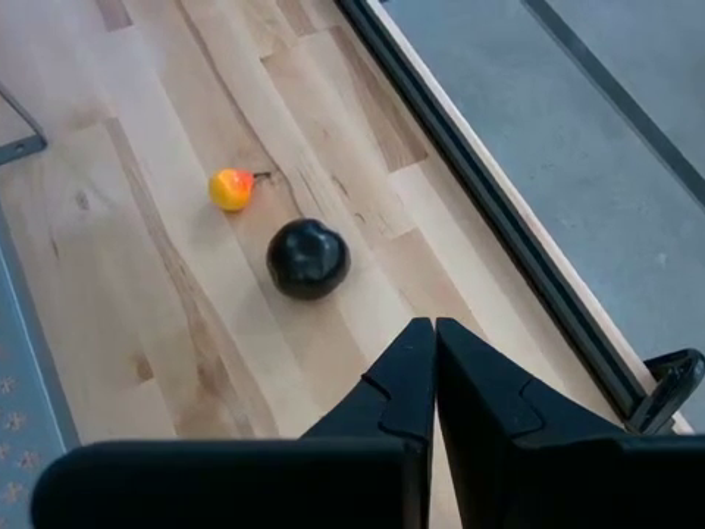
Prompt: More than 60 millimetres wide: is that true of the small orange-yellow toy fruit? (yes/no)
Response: No

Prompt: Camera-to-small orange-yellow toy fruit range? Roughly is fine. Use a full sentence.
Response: The z-distance from the camera to the small orange-yellow toy fruit is 358 millimetres.

